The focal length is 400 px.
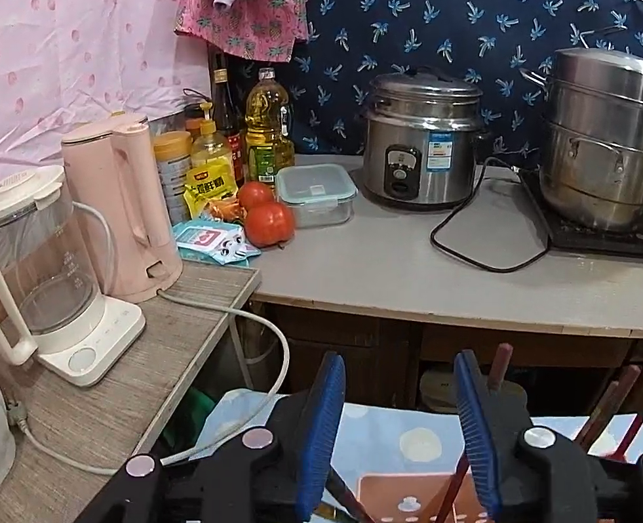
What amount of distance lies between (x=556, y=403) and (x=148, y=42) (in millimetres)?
1368

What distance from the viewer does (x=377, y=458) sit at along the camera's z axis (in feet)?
1.252

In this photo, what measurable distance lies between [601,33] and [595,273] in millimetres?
620

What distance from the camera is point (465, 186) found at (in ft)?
2.581

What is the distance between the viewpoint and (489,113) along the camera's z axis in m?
0.911

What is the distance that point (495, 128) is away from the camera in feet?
3.066

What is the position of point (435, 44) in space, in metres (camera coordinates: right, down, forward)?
(0.255, -0.526, 0.844)

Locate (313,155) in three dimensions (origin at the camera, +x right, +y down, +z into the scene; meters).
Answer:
(-0.028, -0.303, 1.141)

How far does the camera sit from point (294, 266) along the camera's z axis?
25.59 inches

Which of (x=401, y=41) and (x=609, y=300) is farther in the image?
(x=401, y=41)

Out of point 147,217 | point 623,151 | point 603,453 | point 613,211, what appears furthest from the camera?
point 613,211

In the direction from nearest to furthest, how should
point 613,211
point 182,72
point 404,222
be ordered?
point 613,211 < point 404,222 < point 182,72

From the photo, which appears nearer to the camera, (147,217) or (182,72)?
(147,217)

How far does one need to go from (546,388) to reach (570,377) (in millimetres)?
126

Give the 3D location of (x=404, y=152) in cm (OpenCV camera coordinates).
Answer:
(15.0, -20.4, 72.3)

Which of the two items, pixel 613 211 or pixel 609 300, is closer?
pixel 609 300

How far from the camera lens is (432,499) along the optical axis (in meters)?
0.233

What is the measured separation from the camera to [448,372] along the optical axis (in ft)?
3.225

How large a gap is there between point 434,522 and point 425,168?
628mm

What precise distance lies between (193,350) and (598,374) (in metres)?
0.809

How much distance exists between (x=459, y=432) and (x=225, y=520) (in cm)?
40.2

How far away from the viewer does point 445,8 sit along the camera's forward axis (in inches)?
31.01

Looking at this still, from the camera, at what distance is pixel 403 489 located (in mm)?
230
